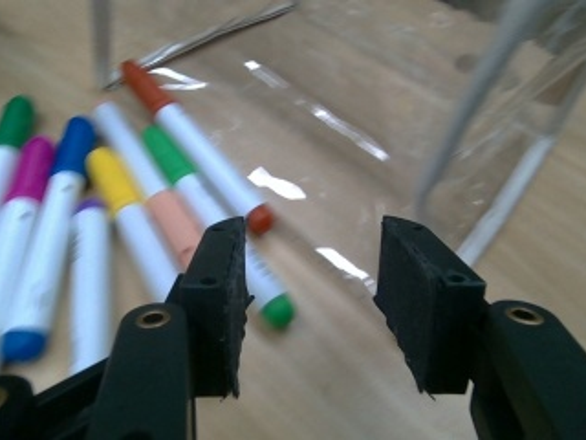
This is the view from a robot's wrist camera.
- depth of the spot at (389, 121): 27 cm
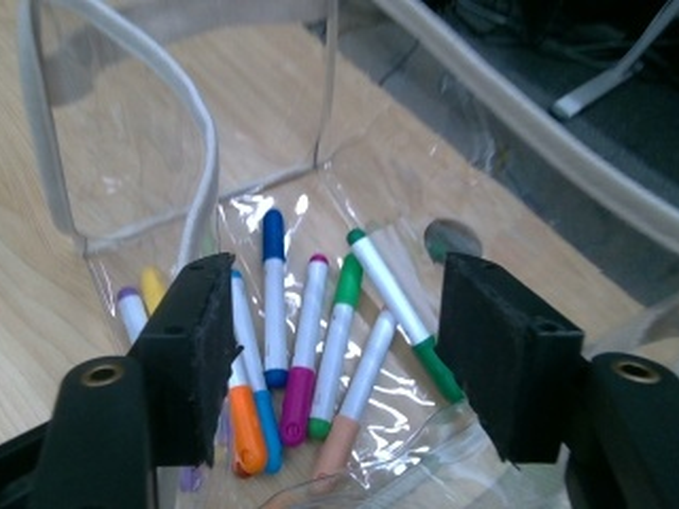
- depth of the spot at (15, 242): 31 cm
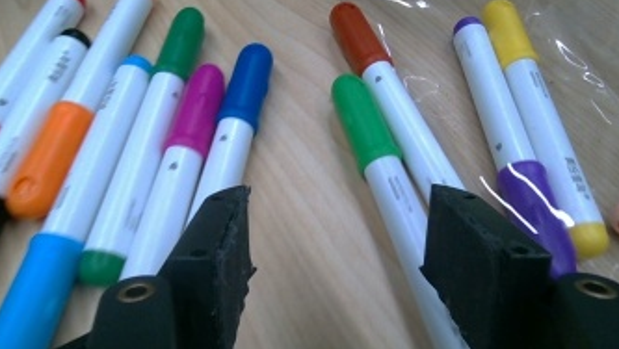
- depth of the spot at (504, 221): 8 cm
